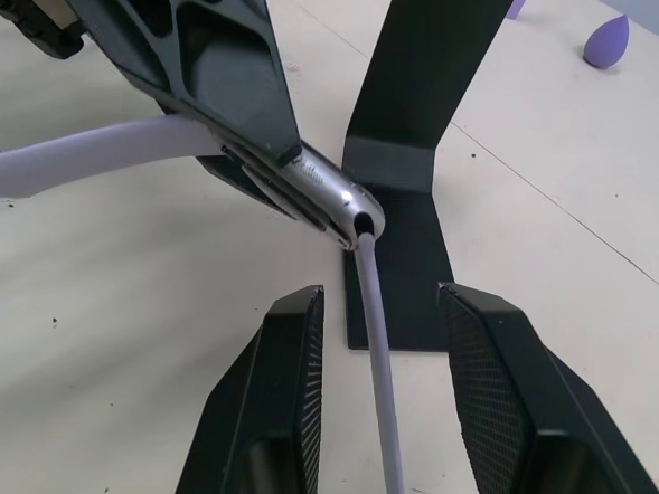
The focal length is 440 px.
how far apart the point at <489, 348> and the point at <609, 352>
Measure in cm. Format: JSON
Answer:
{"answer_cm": 18.5}
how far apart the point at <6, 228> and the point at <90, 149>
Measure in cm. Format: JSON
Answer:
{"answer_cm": 13.0}
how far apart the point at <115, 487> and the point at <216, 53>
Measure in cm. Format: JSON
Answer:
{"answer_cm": 12.9}
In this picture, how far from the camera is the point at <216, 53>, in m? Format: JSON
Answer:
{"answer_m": 0.067}
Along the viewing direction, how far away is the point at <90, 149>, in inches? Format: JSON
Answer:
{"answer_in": 3.1}
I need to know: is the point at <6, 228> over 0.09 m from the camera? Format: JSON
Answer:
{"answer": true}
